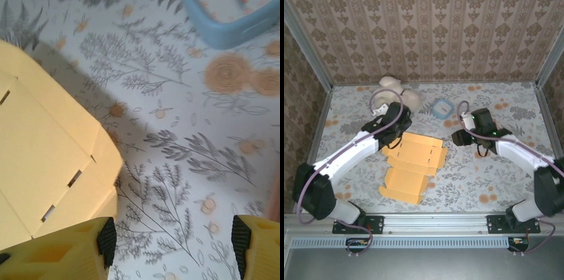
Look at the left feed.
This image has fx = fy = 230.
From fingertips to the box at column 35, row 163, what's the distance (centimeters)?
approx. 20.3cm
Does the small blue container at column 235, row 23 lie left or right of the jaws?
right
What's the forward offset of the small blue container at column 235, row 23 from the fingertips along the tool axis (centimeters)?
approx. 15.4cm
